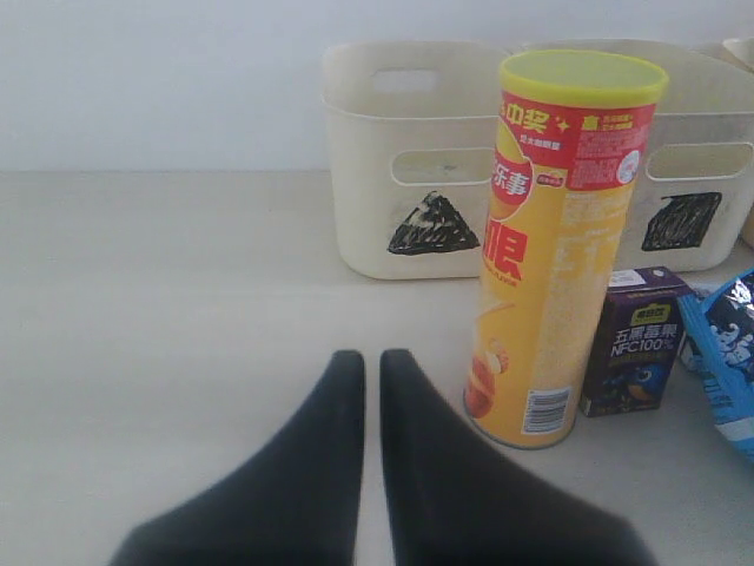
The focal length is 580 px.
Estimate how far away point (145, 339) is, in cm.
42.2
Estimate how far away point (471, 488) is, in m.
0.066
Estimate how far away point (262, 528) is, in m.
0.055
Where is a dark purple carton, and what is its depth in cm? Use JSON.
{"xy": [640, 330], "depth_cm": 32.0}
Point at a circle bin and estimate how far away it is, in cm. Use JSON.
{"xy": [412, 105], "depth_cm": 63.8}
